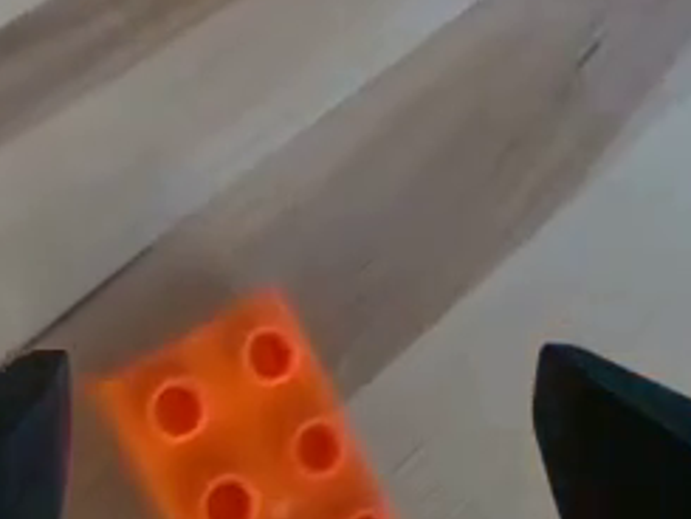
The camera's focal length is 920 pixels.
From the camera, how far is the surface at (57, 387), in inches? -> approx. 3.7 in
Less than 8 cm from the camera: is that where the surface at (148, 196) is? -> no
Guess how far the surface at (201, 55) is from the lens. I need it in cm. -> approx. 16.3 cm
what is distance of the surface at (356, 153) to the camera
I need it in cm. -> approx. 17.6 cm
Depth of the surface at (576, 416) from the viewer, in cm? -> approx. 9.9 cm
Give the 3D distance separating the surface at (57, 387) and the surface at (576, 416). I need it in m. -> approx. 0.054 m
